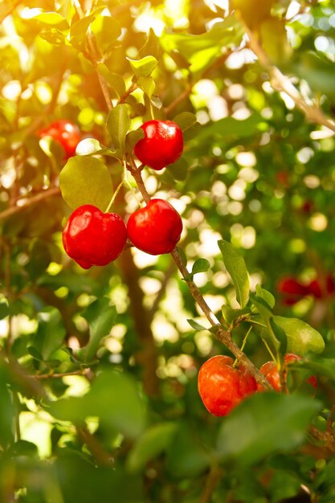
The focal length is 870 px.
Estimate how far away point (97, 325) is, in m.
0.34
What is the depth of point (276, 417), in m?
0.22
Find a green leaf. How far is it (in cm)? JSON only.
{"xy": [265, 427], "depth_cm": 22.0}
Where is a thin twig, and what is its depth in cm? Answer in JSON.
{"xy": [59, 374], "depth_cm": 33.9}
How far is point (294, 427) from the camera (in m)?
0.22
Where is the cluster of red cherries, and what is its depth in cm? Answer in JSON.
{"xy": [111, 227], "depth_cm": 30.7}
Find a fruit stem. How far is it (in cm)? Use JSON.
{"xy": [243, 345], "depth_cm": 30.6}
